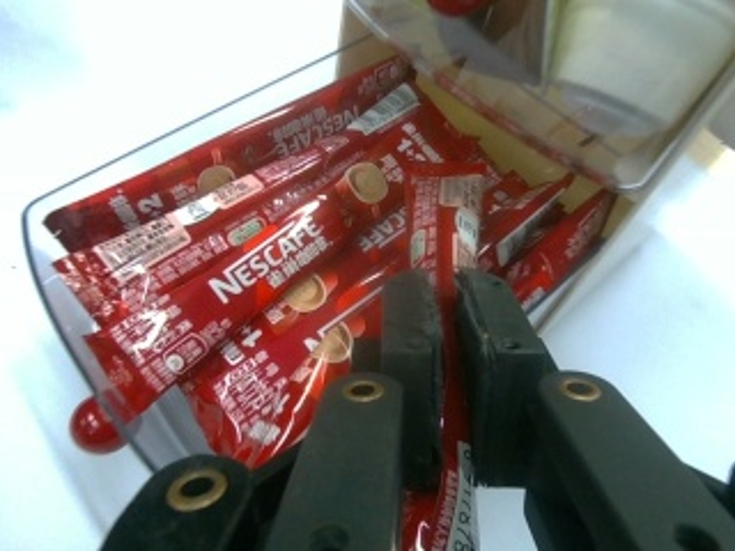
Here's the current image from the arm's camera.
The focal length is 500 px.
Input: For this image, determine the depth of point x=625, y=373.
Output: 218 mm
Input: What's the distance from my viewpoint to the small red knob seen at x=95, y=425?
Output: 140 mm
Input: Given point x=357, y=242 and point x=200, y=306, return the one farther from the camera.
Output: point x=357, y=242
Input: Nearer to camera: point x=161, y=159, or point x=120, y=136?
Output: point x=161, y=159
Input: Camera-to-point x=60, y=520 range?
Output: 157 mm
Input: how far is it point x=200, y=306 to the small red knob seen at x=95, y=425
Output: 42 mm
